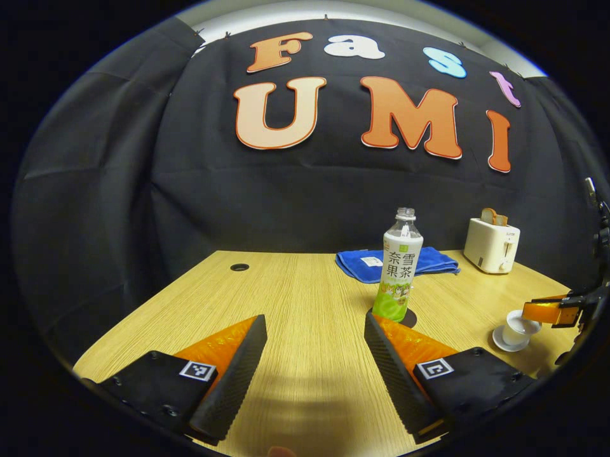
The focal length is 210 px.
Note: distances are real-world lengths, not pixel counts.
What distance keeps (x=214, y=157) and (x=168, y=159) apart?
20.5cm

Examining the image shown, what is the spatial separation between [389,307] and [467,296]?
0.219 meters

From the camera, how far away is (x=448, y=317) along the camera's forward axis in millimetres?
264

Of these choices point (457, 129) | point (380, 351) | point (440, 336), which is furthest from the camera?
point (457, 129)

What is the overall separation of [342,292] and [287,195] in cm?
37.2

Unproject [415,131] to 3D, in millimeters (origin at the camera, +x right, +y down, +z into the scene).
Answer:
(363, -371, 531)

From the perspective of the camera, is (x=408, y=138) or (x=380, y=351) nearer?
(x=380, y=351)

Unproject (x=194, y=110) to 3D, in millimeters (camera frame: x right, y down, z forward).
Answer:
(-421, -503, 555)

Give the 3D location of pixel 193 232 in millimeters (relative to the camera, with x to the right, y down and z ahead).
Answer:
(-408, 15, 665)

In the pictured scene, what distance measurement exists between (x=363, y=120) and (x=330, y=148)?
159mm

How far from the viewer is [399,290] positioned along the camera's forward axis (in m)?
0.281

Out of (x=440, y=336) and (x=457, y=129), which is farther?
(x=457, y=129)

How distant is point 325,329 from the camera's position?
298 millimetres

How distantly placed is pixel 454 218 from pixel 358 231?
1.262ft

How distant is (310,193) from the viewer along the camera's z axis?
62.4 cm

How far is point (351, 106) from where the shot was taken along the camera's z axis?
53.6 centimetres

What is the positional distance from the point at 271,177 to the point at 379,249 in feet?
1.472

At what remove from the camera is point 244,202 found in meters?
0.641

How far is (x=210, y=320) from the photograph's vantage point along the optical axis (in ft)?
0.982

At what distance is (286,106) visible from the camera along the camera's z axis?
21.81 inches

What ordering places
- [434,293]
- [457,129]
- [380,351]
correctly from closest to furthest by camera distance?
[380,351]
[434,293]
[457,129]

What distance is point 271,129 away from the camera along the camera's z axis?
57.7 cm
